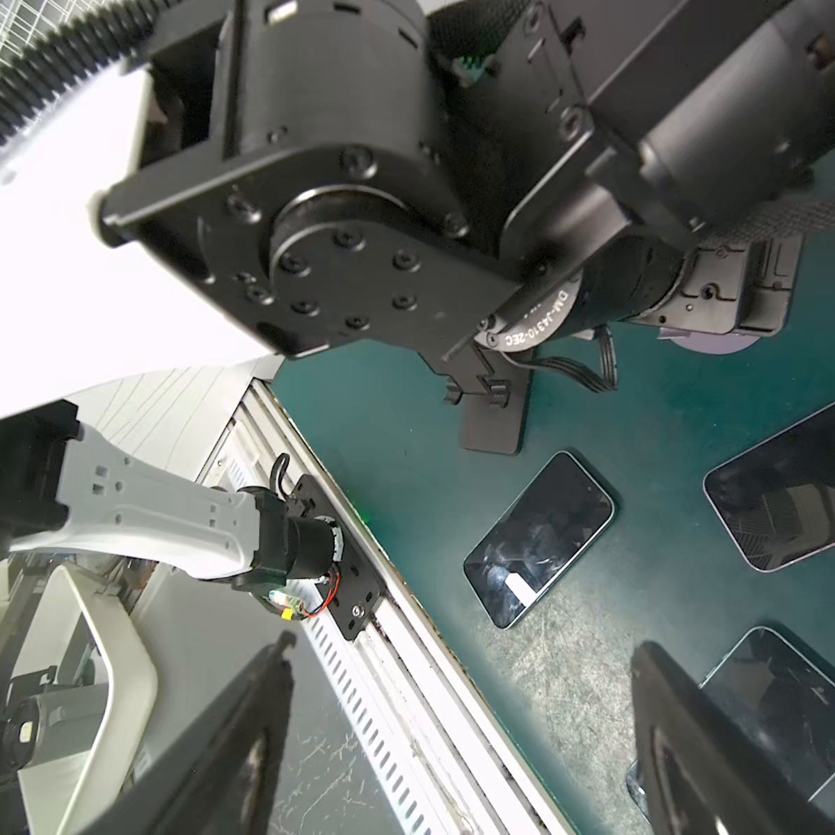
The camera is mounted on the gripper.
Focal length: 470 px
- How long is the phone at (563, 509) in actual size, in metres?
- Probably 0.146 m.
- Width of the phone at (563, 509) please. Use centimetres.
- 6.9 cm wide.
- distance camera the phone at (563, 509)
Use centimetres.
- 40.4 cm, roughly.
